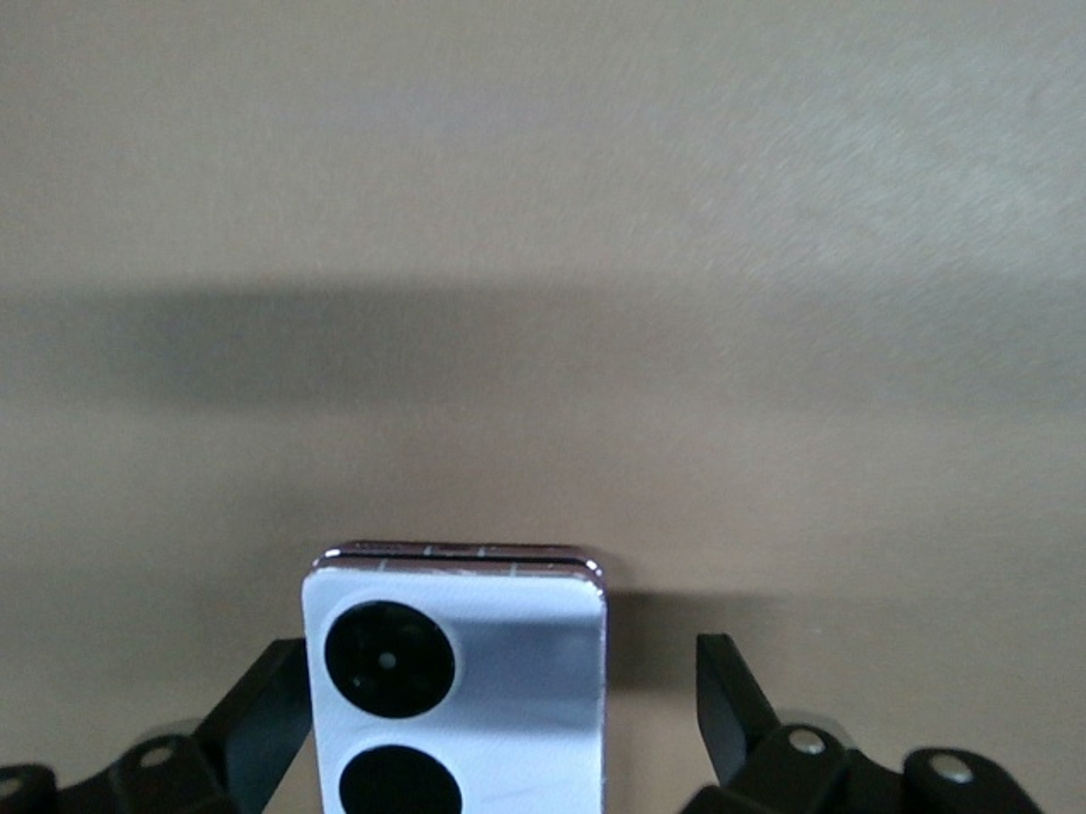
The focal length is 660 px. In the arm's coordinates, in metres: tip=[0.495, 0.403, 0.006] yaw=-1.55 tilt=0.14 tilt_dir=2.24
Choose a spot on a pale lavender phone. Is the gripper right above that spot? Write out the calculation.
Pale lavender phone: at (460, 680)
Spot straight below the gripper: (503, 648)
Offset right in the picture ≈ -0.007 m
Offset up in the picture ≈ -0.001 m
Picture right, in the arm's axes = (cos(yaw), sin(yaw)) = (cos(-1.55), sin(-1.55)) = (0.021, -1.000)
Picture up, in the arm's axes = (-sin(yaw), cos(yaw)) = (1.000, 0.021)
Move = offset right · picture right + offset up · picture up = -0.007 · (0.021, -1.000) + (-0.001) · (1.000, 0.021) = (-0.001, 0.007) m
New position = tip + move = (0.495, 0.403) + (-0.001, 0.007) = (0.494, 0.410) m
Distance to move = √((-0.001)² + 0.007²) = 0.007 m
Lined up (within 0.02 m)? 0.007 < 0.02, so yes
